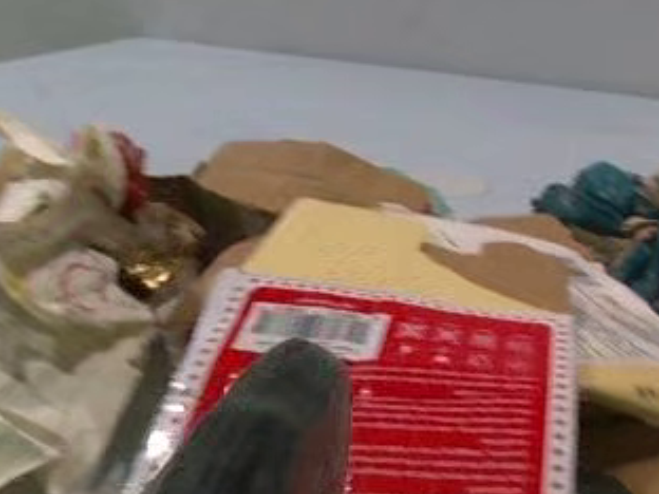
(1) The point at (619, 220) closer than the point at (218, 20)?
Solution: yep
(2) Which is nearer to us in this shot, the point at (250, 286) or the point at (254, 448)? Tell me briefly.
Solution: The point at (254, 448), it seems.
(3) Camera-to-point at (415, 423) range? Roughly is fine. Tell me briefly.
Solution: It's 17 cm away.
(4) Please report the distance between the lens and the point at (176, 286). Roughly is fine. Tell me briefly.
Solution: The point at (176, 286) sits about 26 cm away.
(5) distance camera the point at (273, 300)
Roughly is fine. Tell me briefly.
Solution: The depth is 21 cm.
